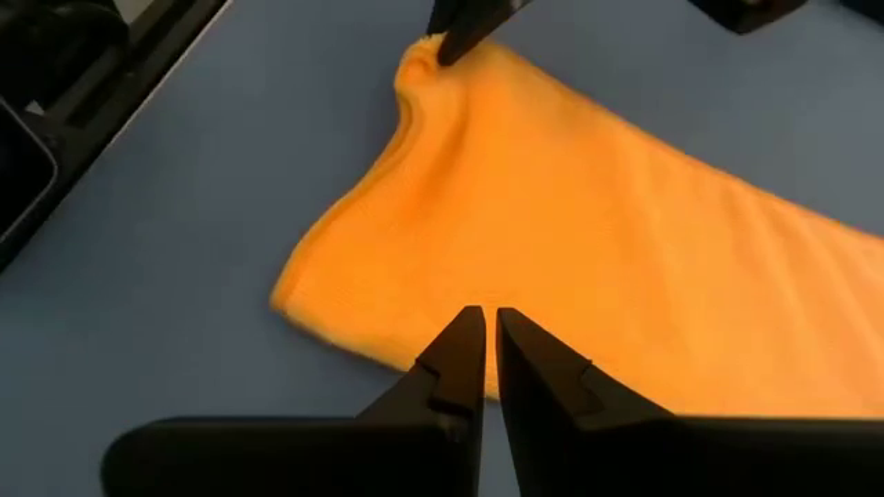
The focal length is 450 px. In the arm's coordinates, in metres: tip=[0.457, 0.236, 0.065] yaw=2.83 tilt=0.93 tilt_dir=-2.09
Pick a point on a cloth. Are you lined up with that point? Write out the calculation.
Cloth: pixel (526, 207)
Going straight down, the gripper lands at: (433, 381)
Error right in the image: about 0.040 m
Error up in the image: about 0.079 m
Image right, in the arm's axes = (cos(yaw), sin(yaw)) = (cos(2.83), sin(2.83)) = (-0.952, 0.307)
Image up, in the arm's axes = (-sin(yaw), cos(yaw)) = (-0.307, -0.952)
Move = error right * image right + error up * image up = 0.040 * (-0.952, 0.307) + 0.079 * (-0.307, -0.952) = (-0.062, -0.063) m
Target = tip + move = (0.457, 0.236) + (-0.062, -0.063) = (0.395, 0.173) m
Length of the move = sqrt((-0.062)^2 + (-0.063)^2) = 0.088 m
Lined up (within 0.02 m)? 0.088 >= 0.02, so no
